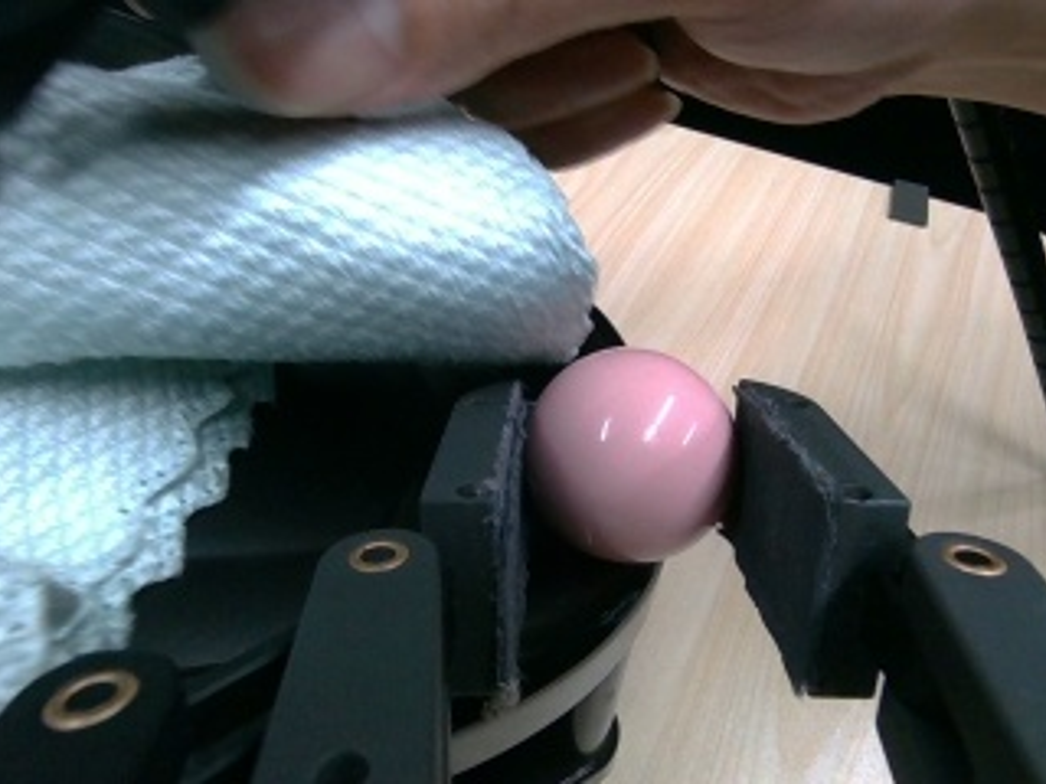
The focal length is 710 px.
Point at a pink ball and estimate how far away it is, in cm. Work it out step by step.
Pixel: (632, 452)
Edges: (614, 560), (644, 350)
Size in pixels = √((644 − 614)² + (560 − 350)²) = 212 px
True size ≈ 3.3 cm
Distance = focal length × true size ÷ size in pixels = 710 × 3.3 ÷ 212 = 11.1 cm
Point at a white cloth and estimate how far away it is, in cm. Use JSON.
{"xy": [204, 279], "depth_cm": 6.1}
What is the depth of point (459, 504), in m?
0.083
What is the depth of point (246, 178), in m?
0.061
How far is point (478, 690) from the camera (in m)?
0.087
